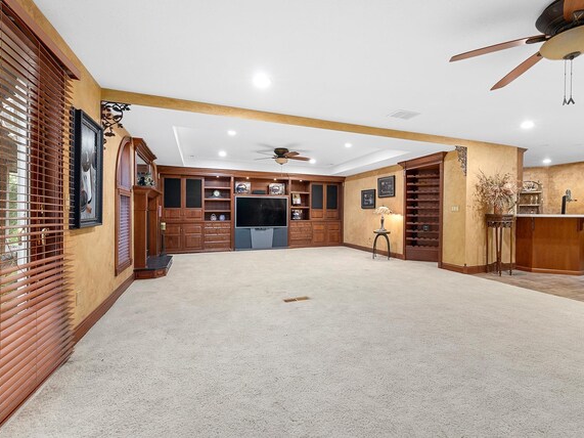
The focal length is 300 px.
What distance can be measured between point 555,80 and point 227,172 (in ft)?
23.8

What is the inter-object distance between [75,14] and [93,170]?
1366 mm

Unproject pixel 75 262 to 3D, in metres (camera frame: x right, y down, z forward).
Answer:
(-1.93, 0.39, 2.74)

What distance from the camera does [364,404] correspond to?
5.61ft

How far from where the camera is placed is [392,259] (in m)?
7.18

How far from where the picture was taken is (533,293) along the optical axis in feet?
13.3

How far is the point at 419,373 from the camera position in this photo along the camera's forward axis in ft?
6.69

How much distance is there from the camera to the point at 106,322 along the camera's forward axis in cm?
312

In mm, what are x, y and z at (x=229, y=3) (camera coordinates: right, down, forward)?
(-411, -1437, 1998)

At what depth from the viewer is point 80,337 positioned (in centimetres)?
273

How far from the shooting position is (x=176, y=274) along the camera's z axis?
5448mm

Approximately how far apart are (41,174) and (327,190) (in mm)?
8455

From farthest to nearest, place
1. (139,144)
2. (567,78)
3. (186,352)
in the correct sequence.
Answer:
(139,144) → (567,78) → (186,352)

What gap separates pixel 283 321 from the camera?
3072 millimetres

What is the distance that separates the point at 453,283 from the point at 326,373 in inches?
136

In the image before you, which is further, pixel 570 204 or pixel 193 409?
pixel 570 204

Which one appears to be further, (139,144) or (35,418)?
(139,144)

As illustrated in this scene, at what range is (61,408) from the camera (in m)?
1.75

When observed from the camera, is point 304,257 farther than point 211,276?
Yes

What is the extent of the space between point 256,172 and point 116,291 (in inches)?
219

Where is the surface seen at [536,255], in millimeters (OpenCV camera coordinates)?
(4780, 708, 5555)

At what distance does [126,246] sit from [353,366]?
3.89m

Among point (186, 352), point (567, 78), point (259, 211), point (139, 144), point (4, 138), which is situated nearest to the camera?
point (4, 138)
